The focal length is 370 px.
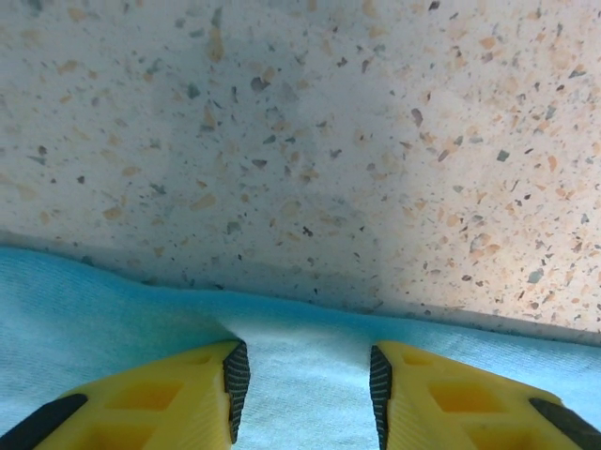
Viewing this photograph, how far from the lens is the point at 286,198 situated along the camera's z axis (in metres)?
0.08

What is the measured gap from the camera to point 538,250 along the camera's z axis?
0.10m

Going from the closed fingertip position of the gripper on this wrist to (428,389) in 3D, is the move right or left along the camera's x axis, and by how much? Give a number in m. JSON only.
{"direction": "right", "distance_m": 0.022}

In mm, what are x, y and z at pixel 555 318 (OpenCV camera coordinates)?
(78, 29, 110)

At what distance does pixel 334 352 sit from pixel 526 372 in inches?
2.53

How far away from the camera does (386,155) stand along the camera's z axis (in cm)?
8.4

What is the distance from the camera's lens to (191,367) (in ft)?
0.24

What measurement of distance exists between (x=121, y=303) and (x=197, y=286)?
0.02 m

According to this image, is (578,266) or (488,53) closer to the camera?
(488,53)

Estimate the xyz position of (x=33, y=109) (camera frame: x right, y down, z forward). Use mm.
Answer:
(-50, -22, 68)

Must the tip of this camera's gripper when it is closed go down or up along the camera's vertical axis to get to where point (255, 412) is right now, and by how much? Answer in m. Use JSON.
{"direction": "down", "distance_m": 0.018}

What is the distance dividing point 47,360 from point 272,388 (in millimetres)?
55

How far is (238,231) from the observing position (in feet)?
0.27

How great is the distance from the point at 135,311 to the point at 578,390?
0.14m

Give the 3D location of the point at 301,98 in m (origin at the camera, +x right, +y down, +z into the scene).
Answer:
(0.000, -0.026, 0.076)

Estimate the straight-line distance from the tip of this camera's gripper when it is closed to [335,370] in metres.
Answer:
0.01

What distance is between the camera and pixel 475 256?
97 millimetres

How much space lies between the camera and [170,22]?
0.07 meters

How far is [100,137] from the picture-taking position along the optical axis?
0.236 feet

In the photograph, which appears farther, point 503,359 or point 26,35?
point 503,359

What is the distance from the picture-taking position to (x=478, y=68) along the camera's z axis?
8.1 centimetres

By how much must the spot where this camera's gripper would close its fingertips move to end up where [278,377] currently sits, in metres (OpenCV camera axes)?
(-0.007, 0.007, 0.004)

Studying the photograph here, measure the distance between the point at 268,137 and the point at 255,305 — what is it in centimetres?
4.0

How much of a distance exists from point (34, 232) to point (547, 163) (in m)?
0.12

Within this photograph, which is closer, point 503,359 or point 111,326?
point 111,326
